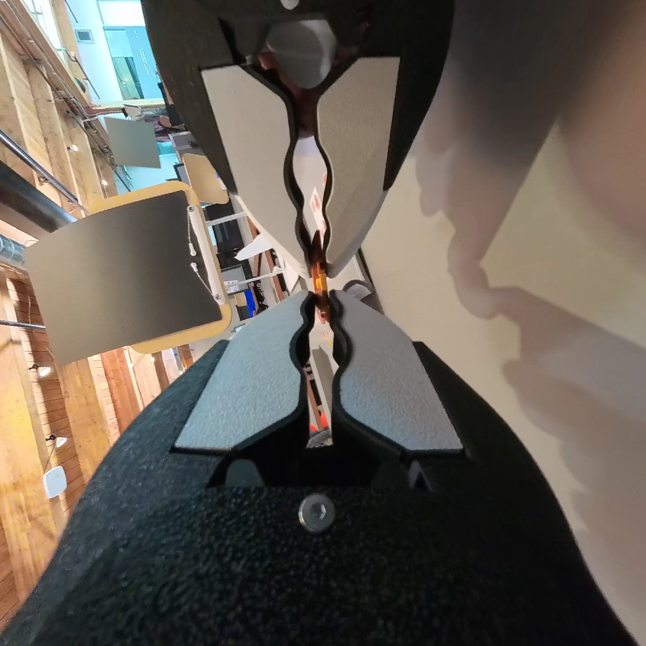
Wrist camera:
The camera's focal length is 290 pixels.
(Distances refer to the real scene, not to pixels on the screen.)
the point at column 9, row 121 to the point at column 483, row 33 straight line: 663.8 cm
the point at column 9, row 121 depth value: 404.2 cm
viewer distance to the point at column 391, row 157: 10.7 cm
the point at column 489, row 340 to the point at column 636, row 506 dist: 8.4 cm
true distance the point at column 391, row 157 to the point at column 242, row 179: 5.9 cm
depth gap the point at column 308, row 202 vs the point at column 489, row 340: 21.1 cm
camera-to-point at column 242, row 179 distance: 11.4 cm
